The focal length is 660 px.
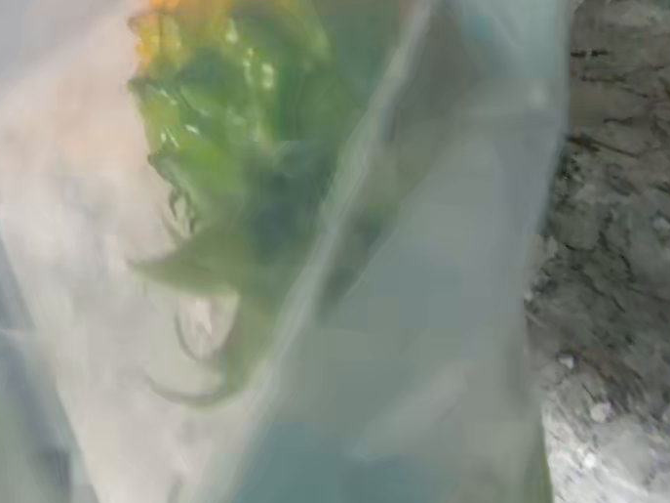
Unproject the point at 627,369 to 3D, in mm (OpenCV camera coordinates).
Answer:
(81, 29, 224)

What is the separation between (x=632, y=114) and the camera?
0.230 meters

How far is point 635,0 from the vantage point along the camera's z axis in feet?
0.762

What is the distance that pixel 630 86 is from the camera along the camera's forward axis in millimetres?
230

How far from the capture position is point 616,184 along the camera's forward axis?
230 millimetres

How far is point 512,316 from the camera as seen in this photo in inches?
9.50

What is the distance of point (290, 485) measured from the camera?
0.630 feet

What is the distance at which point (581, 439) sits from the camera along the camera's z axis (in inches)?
9.08

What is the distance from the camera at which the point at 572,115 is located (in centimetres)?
24.0
